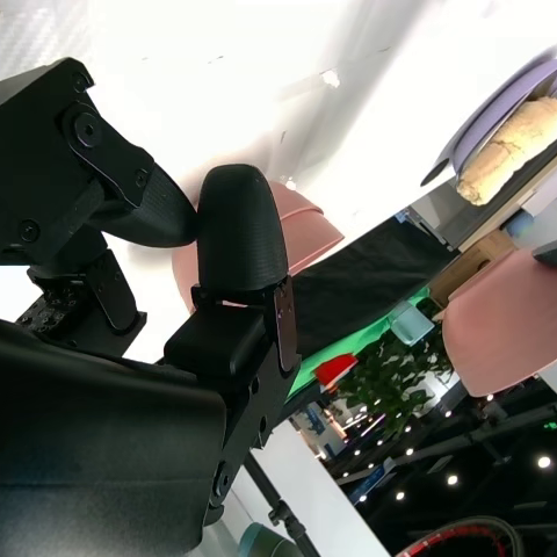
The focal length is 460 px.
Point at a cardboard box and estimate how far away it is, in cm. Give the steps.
Location: (494, 244)
Edge pixels: (433, 297), (506, 235)
Size in the image = sqrt((506 - 433)^2 + (297 - 235)^2) = 96 px
Physical size ≈ 40.0 cm
Distance from the camera = focal length * physical size / size in the image = 460 * 40.0 / 96 = 191.7 cm
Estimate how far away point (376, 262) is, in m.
1.07
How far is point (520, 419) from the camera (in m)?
4.16
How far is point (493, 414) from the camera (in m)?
4.50
